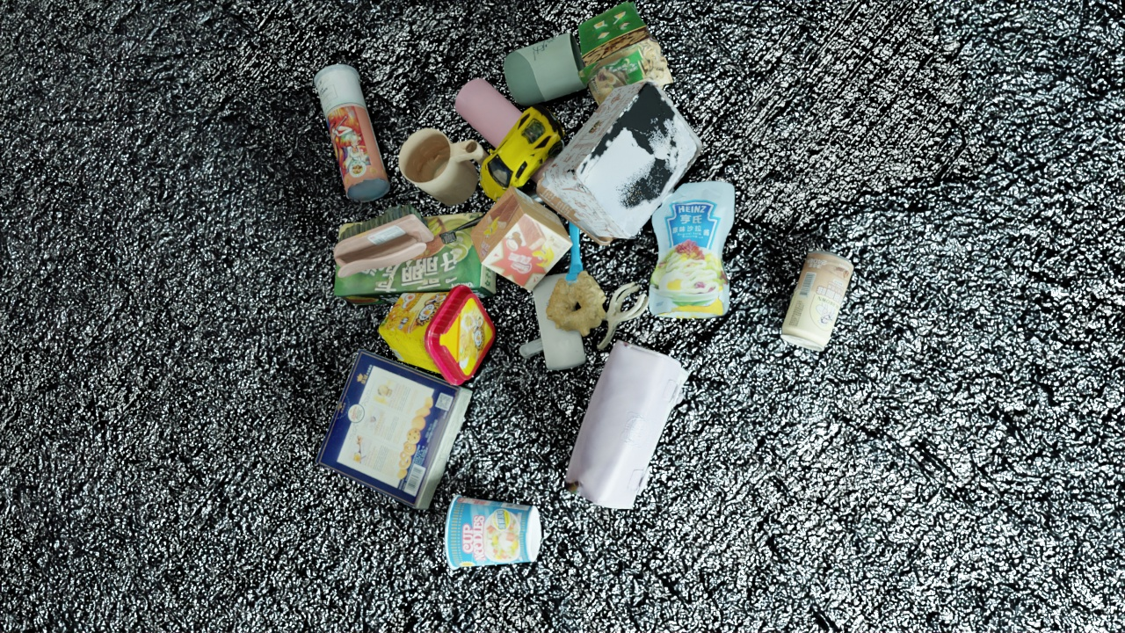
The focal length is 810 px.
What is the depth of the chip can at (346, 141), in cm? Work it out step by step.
Edges: (332, 64), (371, 201)
True size across the view ≈ 22.5 cm
Size in pixels = sqrt((371 - 332)^2 + (201 - 64)^2) = 142 px
Depth = focal length * true size / size in pixels = 810 * 22.5 / 142 = 128.3 cm
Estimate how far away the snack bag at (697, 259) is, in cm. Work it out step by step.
Edges: (694, 182), (689, 318)
True size across the view ≈ 18.4 cm
Size in pixels = sqrt((694 - 689)^2 + (318 - 182)^2) = 136 px
Depth = focal length * true size / size in pixels = 810 * 18.4 / 136 = 109.6 cm
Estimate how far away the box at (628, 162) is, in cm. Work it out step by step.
Edges: (671, 101), (564, 217)
True size across the view ≈ 21.5 cm
Size in pixels = sqrt((671 - 564)^2 + (217 - 101)^2) = 158 px
Depth = focal length * true size / size in pixels = 810 * 21.5 / 158 = 110.2 cm
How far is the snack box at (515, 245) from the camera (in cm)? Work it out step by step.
Edges: (487, 212), (551, 269)
True size across the view ≈ 11.8 cm
Size in pixels = sqrt((551 - 487)^2 + (269 - 212)^2) = 86 px
Depth = focal length * true size / size in pixels = 810 * 11.8 / 86 = 111.1 cm
